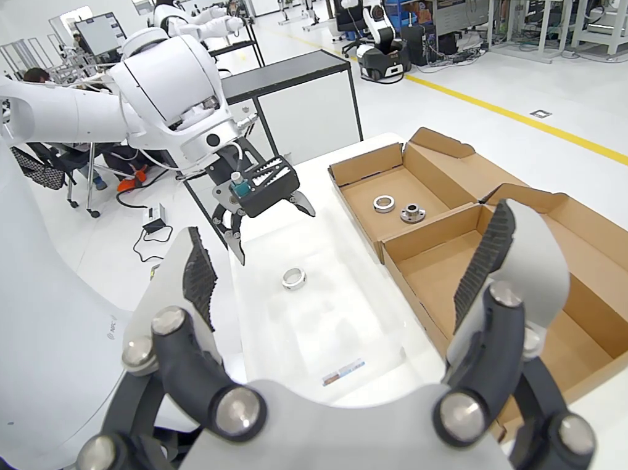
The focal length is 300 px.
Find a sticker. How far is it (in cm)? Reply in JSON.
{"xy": [353, 366], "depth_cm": 44.3}
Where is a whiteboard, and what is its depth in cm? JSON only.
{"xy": [103, 34], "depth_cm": 390.9}
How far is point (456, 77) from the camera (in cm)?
336.7
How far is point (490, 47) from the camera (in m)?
3.915
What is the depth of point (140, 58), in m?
0.312
